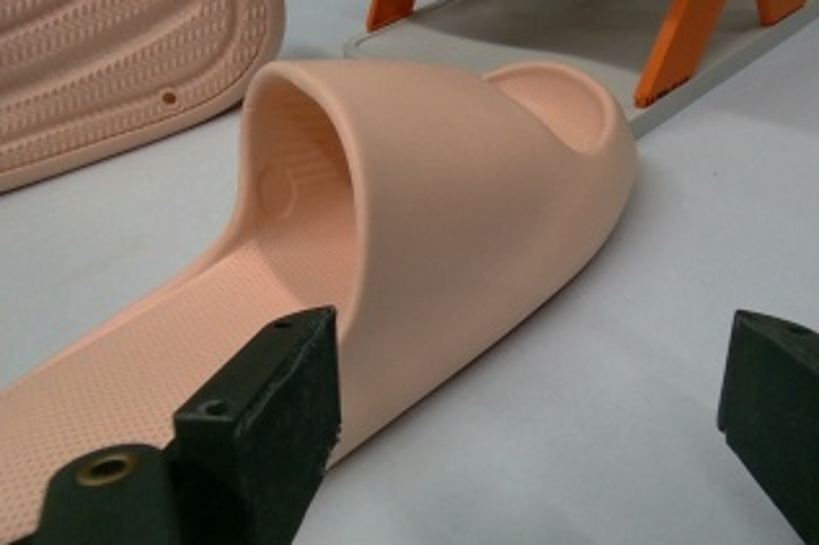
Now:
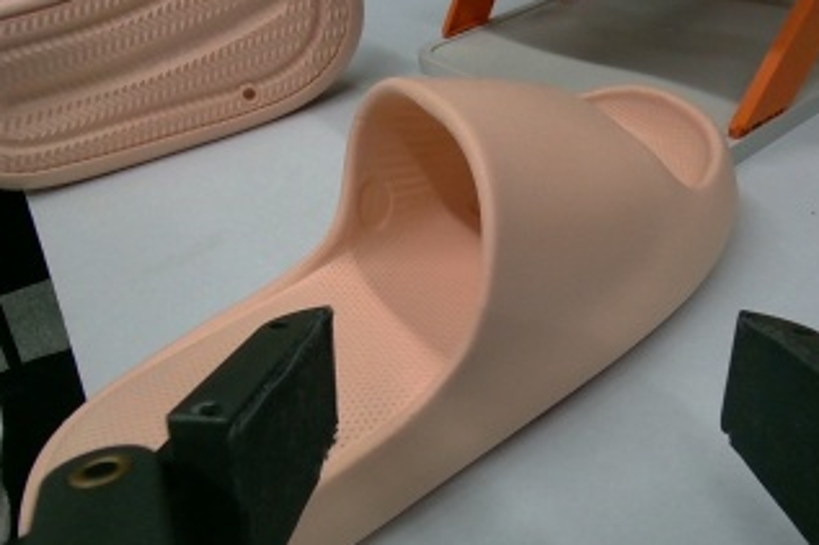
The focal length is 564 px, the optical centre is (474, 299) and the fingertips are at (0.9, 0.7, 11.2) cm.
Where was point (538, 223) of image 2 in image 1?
[414, 195]
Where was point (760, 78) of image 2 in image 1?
[659, 48]
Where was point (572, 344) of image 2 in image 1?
[471, 310]
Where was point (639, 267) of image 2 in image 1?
[531, 231]
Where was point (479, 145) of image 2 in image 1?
[348, 121]
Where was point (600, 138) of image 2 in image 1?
[485, 110]
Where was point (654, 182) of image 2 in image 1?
[542, 149]
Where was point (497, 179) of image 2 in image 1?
[366, 153]
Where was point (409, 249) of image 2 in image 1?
[315, 234]
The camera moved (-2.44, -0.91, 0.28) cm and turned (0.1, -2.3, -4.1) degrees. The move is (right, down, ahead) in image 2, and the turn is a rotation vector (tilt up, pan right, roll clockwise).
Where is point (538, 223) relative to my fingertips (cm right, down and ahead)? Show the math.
Same point in image 1: (414, 195)
Lens distortion: small
Corrected for the turn = (414, 195) rotated by (-0.1, 2.3, 4.1) degrees = (444, 193)
Disparity in x = 444 - 538 = -94 px
Pixels from centre = 444 - 474 = -30 px
Depth = (focal length × move right - pixels from centre × move ahead) / disparity = (564 × (-2.44) - (-30) × 0.28) / (-94) = (-1376.16 - (-8.4)) / (-94) = -1367.76 / (-94) = 14.6 cm
Right of the camera = (x - centre x) × depth / focal length = (538 - 474) × 14.6 / 564 = 1.7 cm
Down from the camera = (y - centre y) × depth / focal length = (223 - 299) × 14.6 / 564 = -2.0 cm
From the fingertips = (right, down, depth) - fingertips = (1.7, -2.0, 14.6) - (0.9, 0.7, 11.2) = (0.8, -2.7, 3.4) cm
Between the fingers? no
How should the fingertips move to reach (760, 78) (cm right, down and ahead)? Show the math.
Same point in image 1: (659, 48)
Lens distortion: small
Corrected for the turn = (659, 48) rotated by (-0.1, 2.3, 4.1) degrees = (702, 60)
Disparity in x = 702 - 760 = -58 px
Pixels from centre = 702 - 474 = 228 px
Depth = (focal length × move right - pixels from centre × move ahead) / disparity = (564 × (-2.44) - 228 × 0.28) / (-58) = (-1376.16 - 63.84) / (-58) = -1440 / (-58) = 24.8 cm
Right of the camera = (x - centre x) × depth / focal length = (760 - 474) × 24.8 / 564 = 12.6 cm
Down from the camera = (y - centre y) × depth / focal length = (78 - 299) × 24.8 / 564 = -9.7 cm
From the fingertips = (right, down, depth) - fingertips = (12.6, -9.7, 24.8) - (0.9, 0.7, 11.2) = (11.7, -10.4, 13.6) cm
Between the fingers? no
